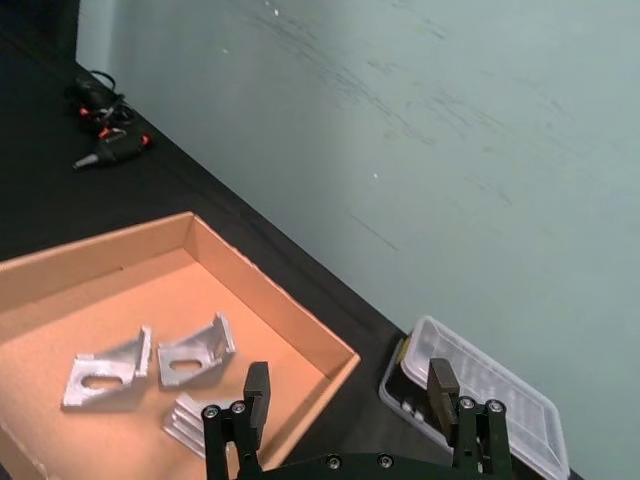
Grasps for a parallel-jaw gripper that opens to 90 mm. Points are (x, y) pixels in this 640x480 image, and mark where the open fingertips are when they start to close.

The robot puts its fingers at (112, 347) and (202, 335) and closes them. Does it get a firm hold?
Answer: No

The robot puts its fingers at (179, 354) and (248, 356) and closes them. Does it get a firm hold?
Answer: Yes

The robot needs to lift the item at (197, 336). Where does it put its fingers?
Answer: [[202, 309], [214, 403]]

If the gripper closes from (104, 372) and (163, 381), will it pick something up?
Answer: Yes

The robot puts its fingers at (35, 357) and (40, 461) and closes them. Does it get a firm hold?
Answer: No

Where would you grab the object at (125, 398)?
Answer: [[56, 385], [167, 359]]

